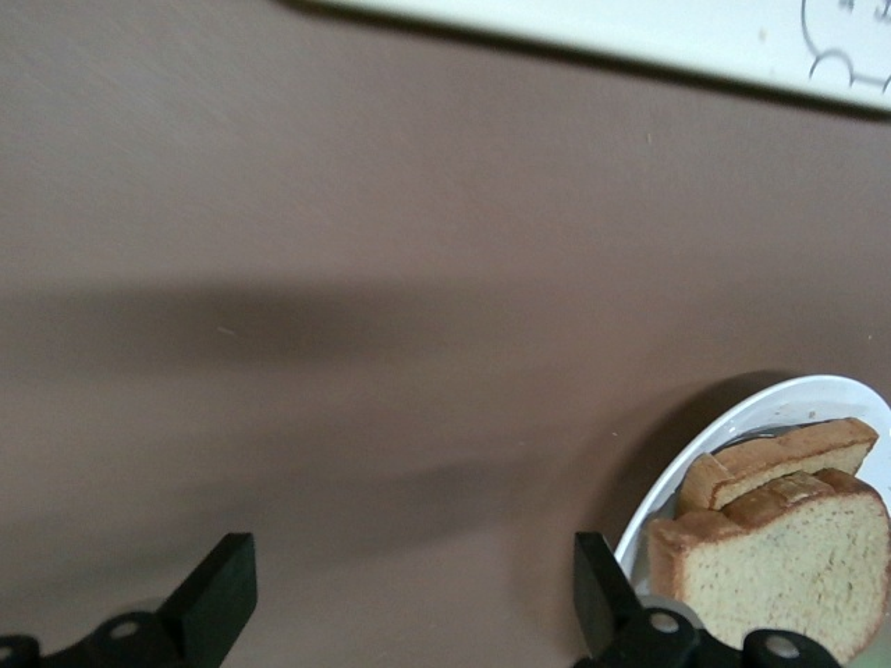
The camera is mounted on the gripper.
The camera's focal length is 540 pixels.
[request] how much to move the arm left or right and up or down so it lines up with the bread slice @ [794, 557]
In cm, please.
[reply] 17.2 to the right, 4.7 down
[request] With 4.1 cm more along my pointing direction, would I still be short of the plate @ [812, 397]? Answer yes or no.
[reply] Yes.
[request] how much to move the arm left or right and up or down so it lines up with the plate @ [812, 397]
In cm, please.
[reply] 18.8 to the right, 2.5 up
[request] Find the distance between the bread slice @ [794, 557] and the camera. In cm, please. Just the number.
[reply] 25.0
